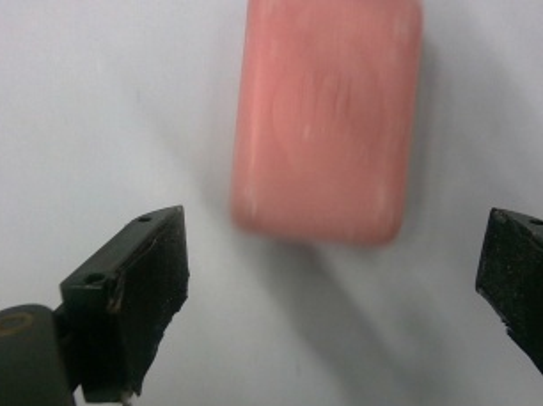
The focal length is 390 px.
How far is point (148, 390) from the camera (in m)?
0.145
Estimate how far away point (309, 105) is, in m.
0.109
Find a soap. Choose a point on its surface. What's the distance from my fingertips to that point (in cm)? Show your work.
Where the fingertips would meet: pixel (324, 234), depth ≈ 11.2 cm
Soap: pixel (327, 121), depth ≈ 10.9 cm
Forward = object depth − fingertip depth = 10.9 − 11.2 = -0.3 cm
Right of the fingertips ≈ 0.1 cm
Down from the fingertips ≈ -3.2 cm
Straight-line distance = √(forward² + right² + down²) = √((-0.3)² + 0.1² + (-3.2)²) = 3.2 cm
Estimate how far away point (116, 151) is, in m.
0.140
